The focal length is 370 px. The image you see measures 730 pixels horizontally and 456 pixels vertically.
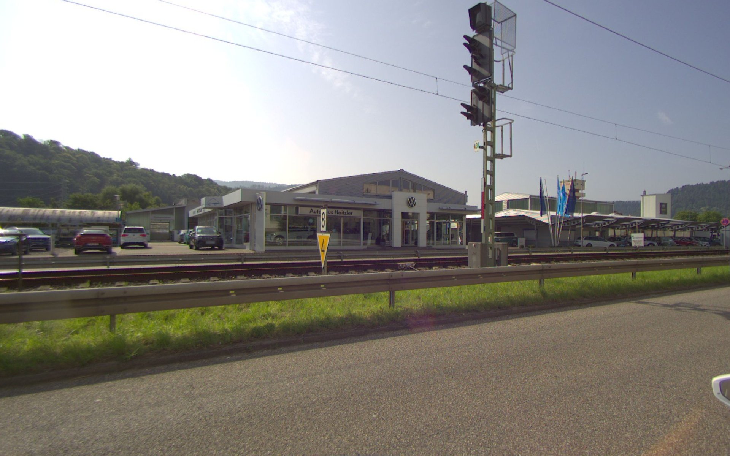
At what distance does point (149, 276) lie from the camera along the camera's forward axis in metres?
8.49

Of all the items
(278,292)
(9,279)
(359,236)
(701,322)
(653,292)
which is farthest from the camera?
(359,236)

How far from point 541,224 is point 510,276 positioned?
43731 millimetres

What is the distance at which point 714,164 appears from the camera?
29090 millimetres

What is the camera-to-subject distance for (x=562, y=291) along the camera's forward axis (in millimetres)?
7996

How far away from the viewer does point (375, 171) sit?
31.8 metres

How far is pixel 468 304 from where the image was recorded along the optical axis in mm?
6617

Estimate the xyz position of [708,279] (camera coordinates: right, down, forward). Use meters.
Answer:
(10.24, 1.42, 11.26)

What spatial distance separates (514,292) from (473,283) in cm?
97

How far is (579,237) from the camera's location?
4107cm

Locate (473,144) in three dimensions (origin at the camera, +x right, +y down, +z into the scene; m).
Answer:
(2.95, -2.31, 10.47)

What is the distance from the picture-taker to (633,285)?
9345 mm

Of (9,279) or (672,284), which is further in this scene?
(672,284)

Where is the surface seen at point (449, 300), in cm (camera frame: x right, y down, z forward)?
(146, 120, 673)

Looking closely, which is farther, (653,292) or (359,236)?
(359,236)

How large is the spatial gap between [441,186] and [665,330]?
102 ft

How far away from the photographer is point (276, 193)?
26.2 meters

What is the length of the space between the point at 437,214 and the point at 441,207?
642 centimetres

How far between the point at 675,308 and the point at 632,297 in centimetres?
103

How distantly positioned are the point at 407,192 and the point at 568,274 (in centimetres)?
2233

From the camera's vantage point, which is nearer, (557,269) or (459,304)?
(459,304)

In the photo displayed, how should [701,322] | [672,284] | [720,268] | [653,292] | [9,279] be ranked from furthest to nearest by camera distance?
[720,268]
[672,284]
[653,292]
[9,279]
[701,322]

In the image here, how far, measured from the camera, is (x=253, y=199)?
1024 inches
